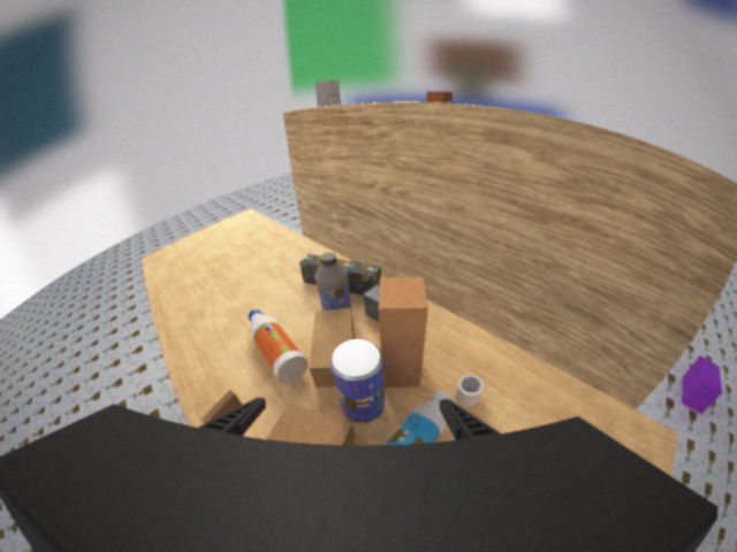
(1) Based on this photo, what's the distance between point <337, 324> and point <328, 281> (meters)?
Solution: 0.08 m
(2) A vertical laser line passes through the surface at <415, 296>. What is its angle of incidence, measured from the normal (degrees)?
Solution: 0°
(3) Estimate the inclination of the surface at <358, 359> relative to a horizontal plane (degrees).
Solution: 0°
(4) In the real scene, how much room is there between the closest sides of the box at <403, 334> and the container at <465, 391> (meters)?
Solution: 0.06 m
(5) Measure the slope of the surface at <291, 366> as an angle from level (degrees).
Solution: 90°
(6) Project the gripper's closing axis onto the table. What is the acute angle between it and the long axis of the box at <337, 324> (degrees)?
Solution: 86°
